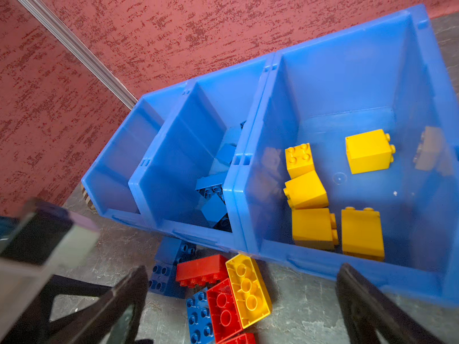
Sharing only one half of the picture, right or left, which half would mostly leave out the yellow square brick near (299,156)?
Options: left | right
left
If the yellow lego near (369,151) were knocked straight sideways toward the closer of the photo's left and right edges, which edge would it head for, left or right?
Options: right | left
right
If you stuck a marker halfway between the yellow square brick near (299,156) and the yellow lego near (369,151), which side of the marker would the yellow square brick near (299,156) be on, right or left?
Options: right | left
left
